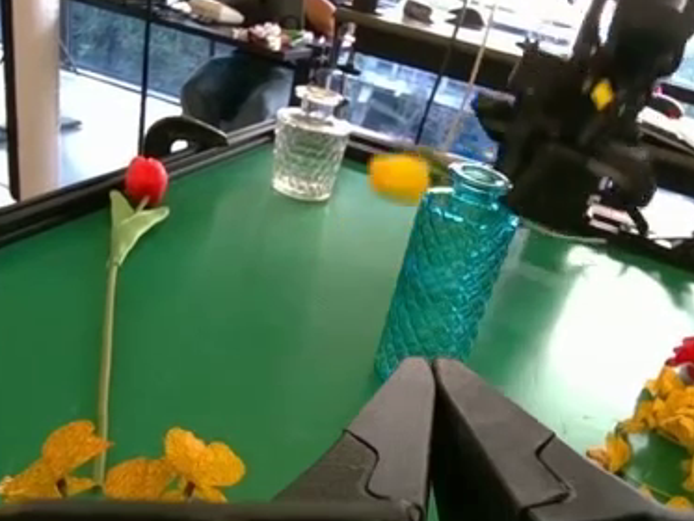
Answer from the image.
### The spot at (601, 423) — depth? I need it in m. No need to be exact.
0.39 metres

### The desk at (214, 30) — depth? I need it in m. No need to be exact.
2.11 metres

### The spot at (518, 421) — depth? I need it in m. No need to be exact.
0.08 metres

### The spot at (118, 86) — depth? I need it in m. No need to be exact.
3.64 metres

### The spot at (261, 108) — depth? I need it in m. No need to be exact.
2.43 metres

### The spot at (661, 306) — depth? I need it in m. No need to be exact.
0.58 metres

